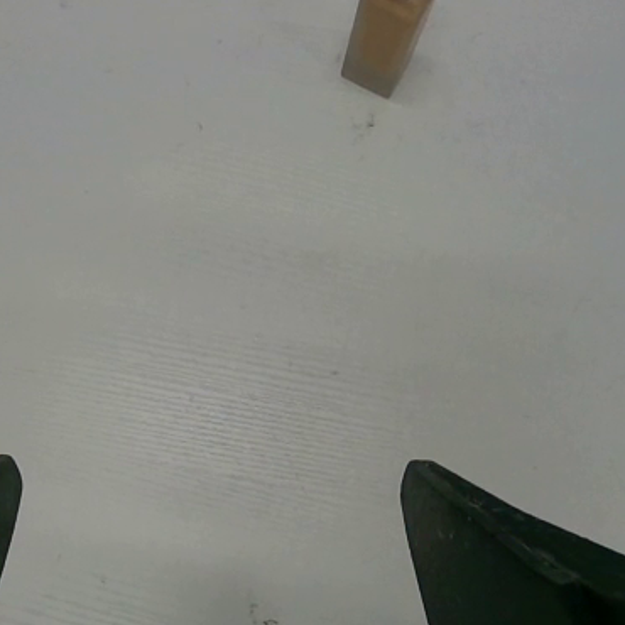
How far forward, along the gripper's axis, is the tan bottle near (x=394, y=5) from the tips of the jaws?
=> 25.6 centimeters or so.
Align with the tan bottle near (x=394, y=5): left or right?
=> Easy: right.
